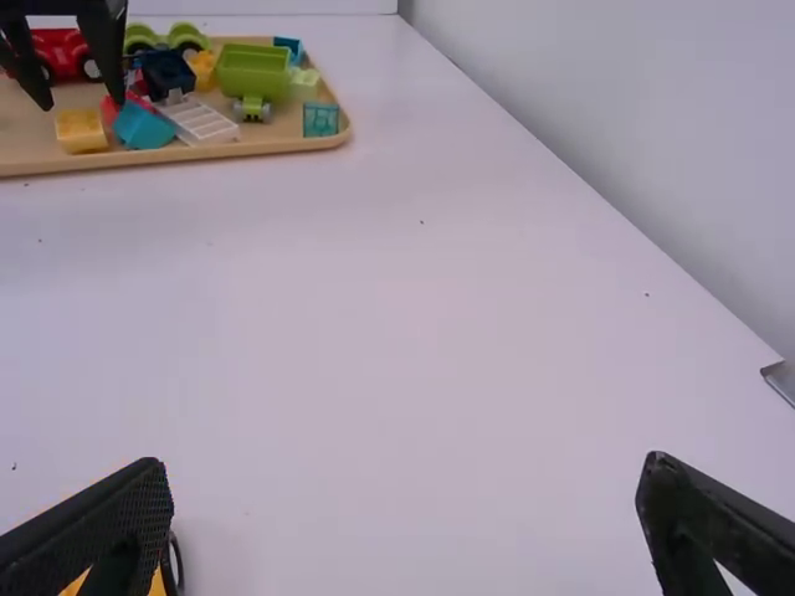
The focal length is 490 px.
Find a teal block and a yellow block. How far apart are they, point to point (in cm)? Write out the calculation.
Teal block: at (321, 117), depth ≈ 44.6 cm
Yellow block: at (78, 127), depth ≈ 38.3 cm
Gap in the image plane ≈ 18.6 cm
Depth gap = 44.6 - 38.3 = 6.3 cm
Total distance = sqrt(gap in the image plane^2 + depth gap^2) = sqrt(18.6^2 + 6.3^2) = 19.6 cm
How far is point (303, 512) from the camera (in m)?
0.220
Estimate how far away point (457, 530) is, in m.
0.221
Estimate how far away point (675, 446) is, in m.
0.265
